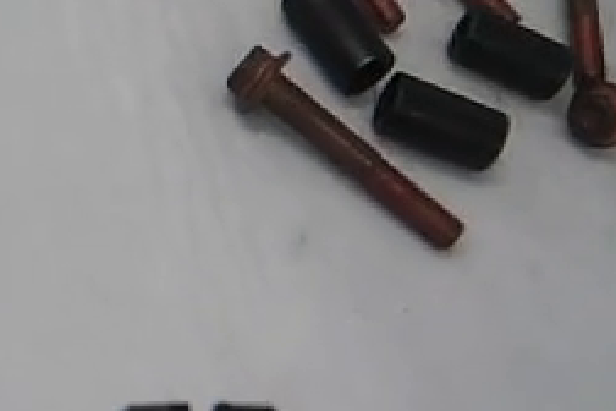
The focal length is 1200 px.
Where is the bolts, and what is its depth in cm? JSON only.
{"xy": [348, 150], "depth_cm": 33.7}
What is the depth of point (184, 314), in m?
0.30
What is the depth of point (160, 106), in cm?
34.0
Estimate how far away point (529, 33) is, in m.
0.38
